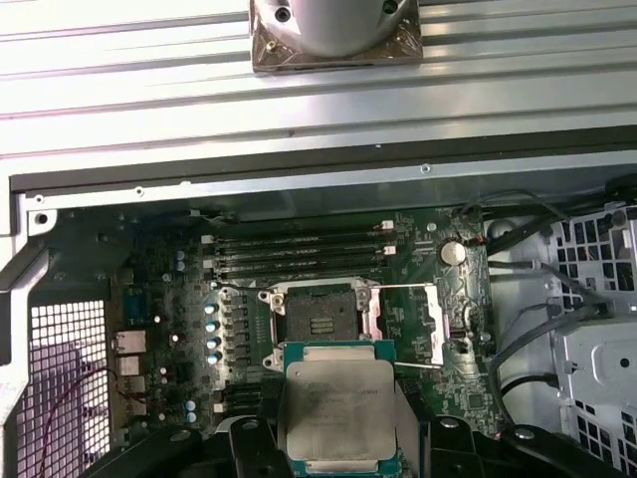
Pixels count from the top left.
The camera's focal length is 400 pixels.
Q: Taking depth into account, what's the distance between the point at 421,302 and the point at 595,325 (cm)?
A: 12.2 cm
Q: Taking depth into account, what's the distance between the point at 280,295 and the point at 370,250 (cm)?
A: 8.4 cm
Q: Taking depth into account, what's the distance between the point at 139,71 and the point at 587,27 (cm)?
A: 42.7 cm
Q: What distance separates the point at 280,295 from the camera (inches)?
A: 12.9 in
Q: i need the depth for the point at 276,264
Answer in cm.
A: 33.4 cm
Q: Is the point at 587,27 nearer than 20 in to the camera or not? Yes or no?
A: yes
